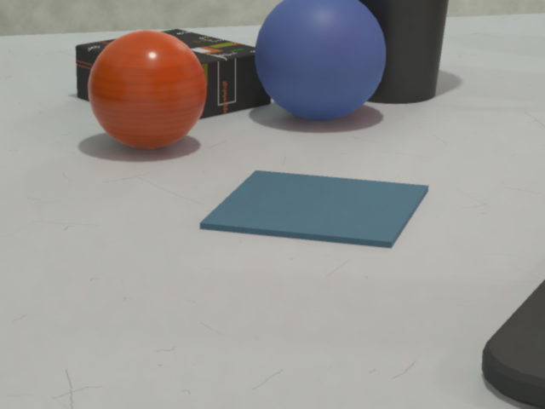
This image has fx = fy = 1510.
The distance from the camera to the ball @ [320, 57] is 29.4 inches.
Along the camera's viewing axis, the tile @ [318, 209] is 25.0 inches out.
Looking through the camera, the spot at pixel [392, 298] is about 21.4 inches away.
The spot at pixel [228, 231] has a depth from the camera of 24.2 inches.
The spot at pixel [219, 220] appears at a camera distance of 24.4 inches.
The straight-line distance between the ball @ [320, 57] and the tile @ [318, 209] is 5.3 inches.
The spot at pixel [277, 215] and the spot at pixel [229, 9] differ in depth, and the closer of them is the spot at pixel [277, 215].
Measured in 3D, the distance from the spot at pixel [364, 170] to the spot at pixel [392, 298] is 6.4 inches.
